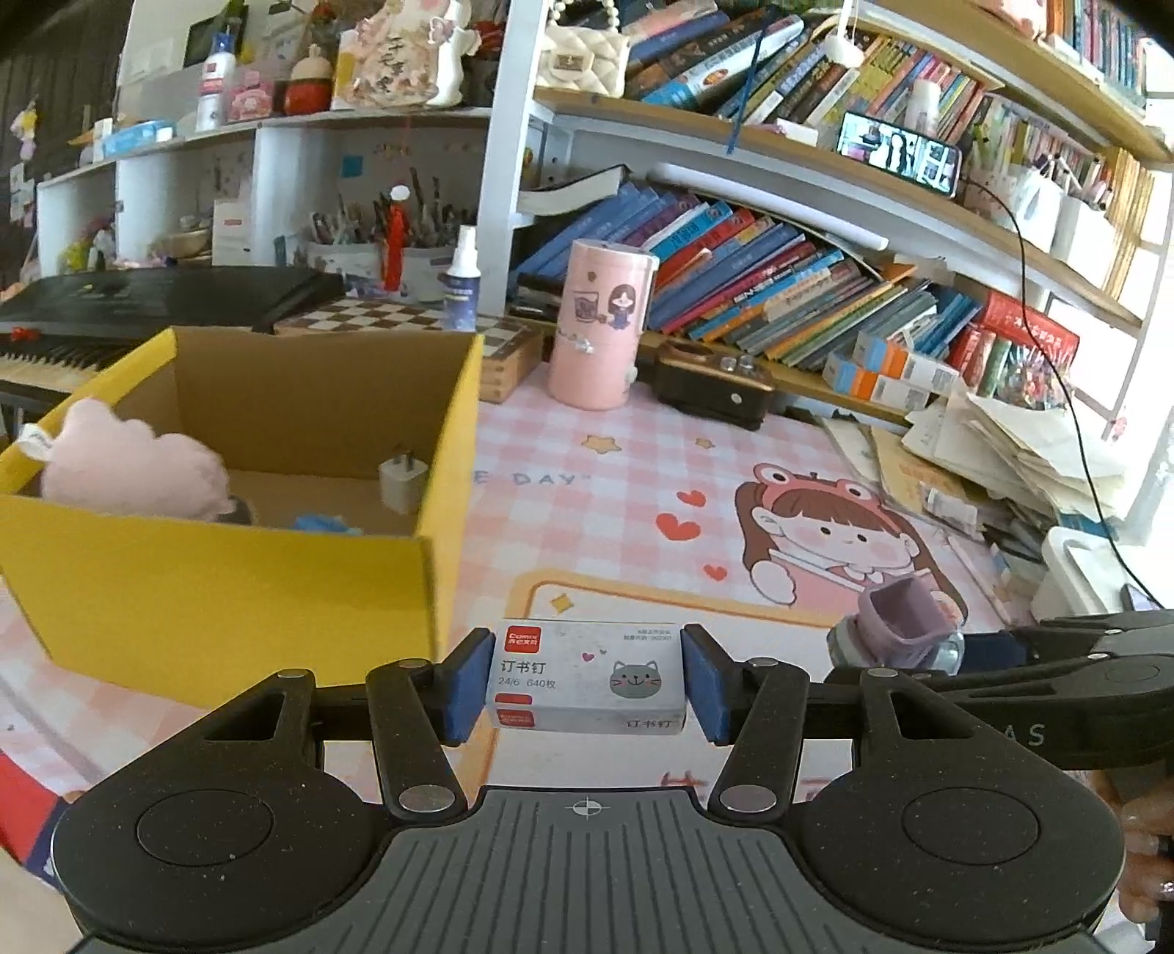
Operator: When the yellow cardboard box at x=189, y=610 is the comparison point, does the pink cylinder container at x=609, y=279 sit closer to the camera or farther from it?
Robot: Farther.
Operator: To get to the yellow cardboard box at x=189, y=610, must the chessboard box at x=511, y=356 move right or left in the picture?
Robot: Left.
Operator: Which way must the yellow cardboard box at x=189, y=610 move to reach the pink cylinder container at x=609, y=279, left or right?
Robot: Right.
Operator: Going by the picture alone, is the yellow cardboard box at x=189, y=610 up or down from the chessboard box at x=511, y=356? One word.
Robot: Down.
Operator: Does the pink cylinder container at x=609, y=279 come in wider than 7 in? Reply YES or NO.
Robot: NO.
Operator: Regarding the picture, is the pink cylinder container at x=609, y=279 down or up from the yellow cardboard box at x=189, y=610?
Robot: Up.
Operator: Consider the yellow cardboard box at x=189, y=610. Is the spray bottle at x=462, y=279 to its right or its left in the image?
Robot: Right.
